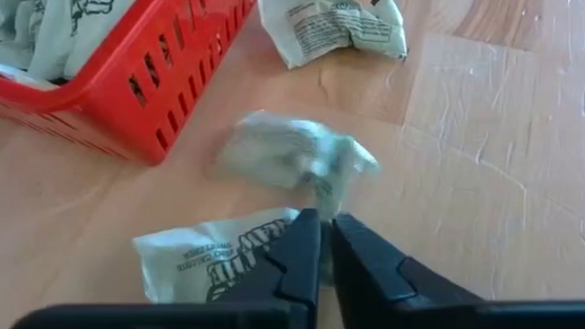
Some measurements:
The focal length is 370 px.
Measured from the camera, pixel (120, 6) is 88 millimetres away.
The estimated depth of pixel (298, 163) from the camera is 115 millimetres.
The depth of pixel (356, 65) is 137 millimetres.
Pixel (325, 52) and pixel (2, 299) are 129 millimetres apart.
